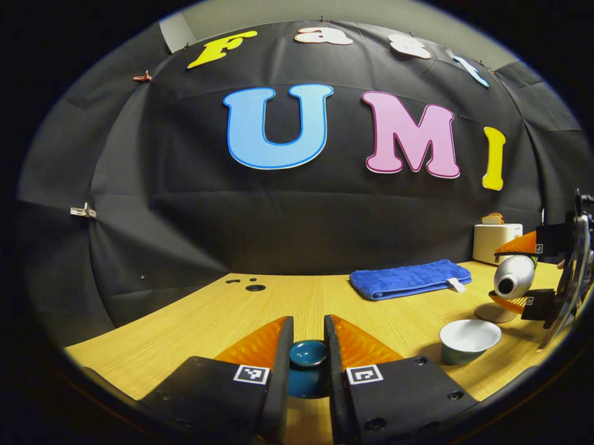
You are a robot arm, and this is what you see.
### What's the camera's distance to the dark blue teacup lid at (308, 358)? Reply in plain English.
It's 9 cm away.

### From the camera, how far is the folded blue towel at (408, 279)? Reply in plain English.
Approximately 45 cm.

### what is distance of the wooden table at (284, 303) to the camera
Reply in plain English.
Roughly 42 cm from the viewpoint.

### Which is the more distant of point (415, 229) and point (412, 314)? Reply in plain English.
It's point (415, 229).

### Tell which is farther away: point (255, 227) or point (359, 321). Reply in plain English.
That would be point (255, 227).

